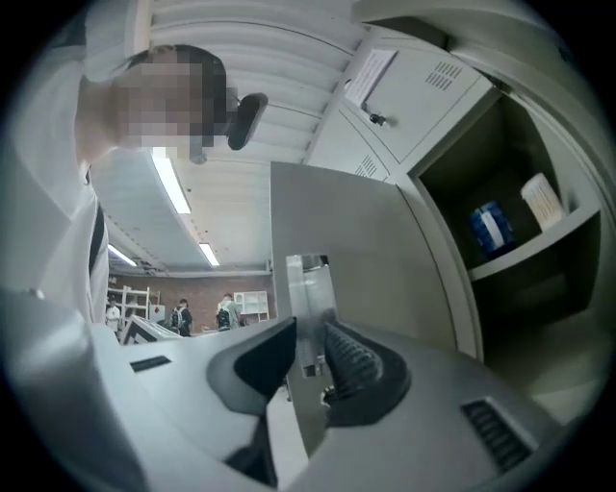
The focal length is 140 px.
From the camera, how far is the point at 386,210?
21 cm.
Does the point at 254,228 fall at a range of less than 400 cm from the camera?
Yes.
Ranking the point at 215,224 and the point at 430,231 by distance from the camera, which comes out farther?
The point at 215,224.
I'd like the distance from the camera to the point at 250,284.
440 cm.
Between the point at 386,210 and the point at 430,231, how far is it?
9 cm.
